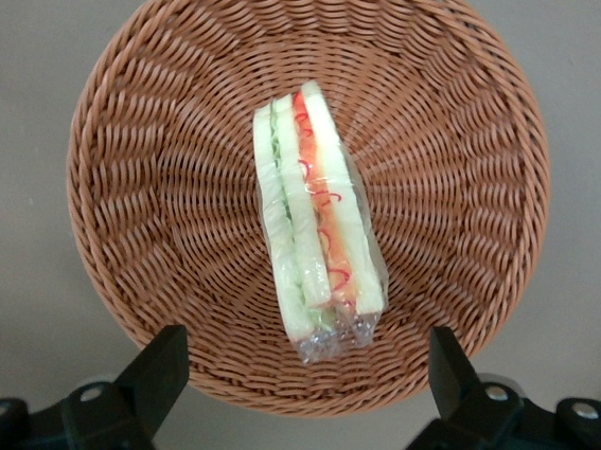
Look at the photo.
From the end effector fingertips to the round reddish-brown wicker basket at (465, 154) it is 17.7 cm.
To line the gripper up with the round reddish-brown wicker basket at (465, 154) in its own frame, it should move 9.9 cm to the right and 6.4 cm up.
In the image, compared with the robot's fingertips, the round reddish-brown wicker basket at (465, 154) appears higher.
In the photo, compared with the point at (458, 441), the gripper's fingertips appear higher.
